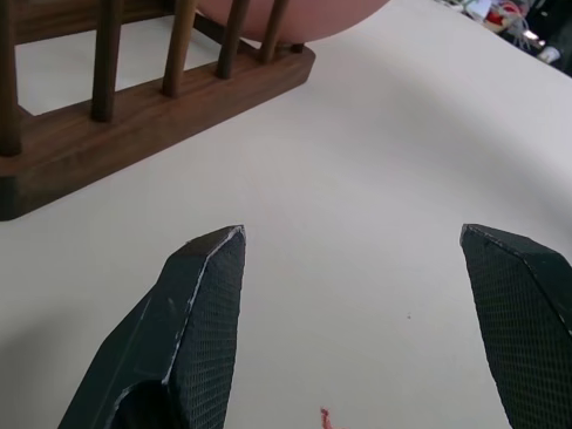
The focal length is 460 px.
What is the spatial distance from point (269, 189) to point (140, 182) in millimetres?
56

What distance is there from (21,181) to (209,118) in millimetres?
96

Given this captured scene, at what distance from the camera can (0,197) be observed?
15.2 centimetres

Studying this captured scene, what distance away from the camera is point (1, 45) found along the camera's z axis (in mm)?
131

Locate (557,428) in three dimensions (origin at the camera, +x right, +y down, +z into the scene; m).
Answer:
(0.039, 0.031, 0.065)

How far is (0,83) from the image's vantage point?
0.14 m

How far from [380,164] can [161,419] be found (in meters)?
0.21

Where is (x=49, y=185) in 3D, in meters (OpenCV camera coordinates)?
(-0.081, -0.010, 0.163)

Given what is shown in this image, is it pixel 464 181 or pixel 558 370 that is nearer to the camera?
pixel 558 370

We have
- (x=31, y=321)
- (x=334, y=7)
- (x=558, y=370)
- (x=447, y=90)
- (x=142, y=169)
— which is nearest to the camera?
(x=558, y=370)

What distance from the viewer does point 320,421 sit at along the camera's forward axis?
0.14 m

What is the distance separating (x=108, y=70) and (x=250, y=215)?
0.08 meters

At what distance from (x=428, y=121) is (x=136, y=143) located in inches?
8.34

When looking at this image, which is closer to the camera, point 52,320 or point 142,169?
point 52,320

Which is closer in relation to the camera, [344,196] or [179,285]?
[179,285]

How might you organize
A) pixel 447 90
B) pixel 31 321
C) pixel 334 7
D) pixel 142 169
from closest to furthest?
pixel 31 321, pixel 142 169, pixel 334 7, pixel 447 90

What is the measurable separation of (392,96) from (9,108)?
254mm

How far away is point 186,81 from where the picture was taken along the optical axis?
22.3cm

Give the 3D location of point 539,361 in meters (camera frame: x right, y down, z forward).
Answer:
(0.040, 0.023, 0.070)

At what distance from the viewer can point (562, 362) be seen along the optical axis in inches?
2.52

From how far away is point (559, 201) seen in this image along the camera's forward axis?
0.30 meters

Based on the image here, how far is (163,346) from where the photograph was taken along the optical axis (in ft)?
0.21

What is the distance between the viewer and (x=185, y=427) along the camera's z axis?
0.06m
